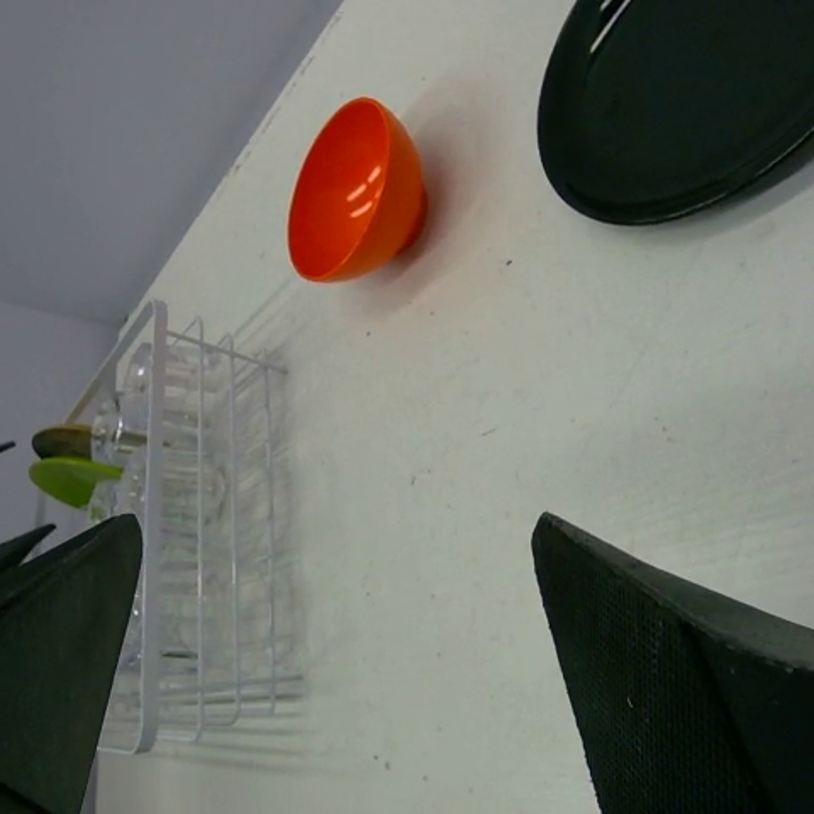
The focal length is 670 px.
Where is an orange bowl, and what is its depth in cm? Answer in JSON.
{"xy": [365, 156], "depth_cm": 42.5}
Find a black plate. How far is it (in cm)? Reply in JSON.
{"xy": [674, 100], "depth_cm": 27.7}
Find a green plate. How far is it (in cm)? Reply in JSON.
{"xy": [66, 479], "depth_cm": 61.2}
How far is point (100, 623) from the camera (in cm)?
12.2
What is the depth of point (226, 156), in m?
0.75
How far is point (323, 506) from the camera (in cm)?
46.9
